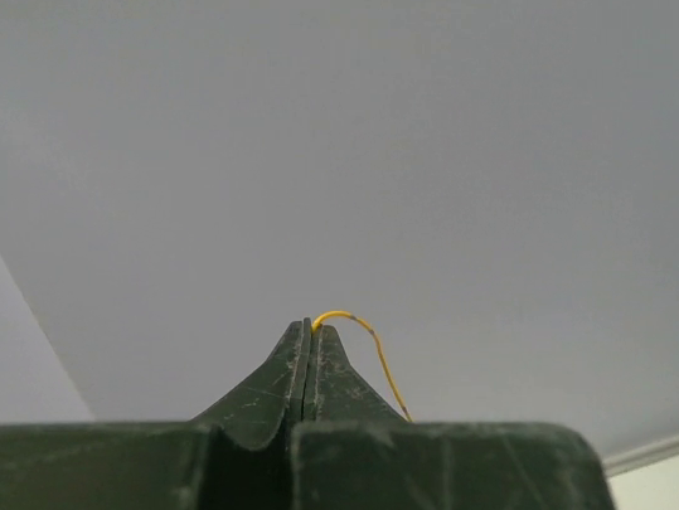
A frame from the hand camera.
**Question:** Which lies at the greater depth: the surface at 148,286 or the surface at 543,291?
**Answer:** The surface at 543,291

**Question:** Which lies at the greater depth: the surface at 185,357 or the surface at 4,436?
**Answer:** The surface at 185,357

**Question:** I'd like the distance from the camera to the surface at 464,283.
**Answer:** 701 mm

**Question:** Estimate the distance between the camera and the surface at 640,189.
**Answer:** 682 mm

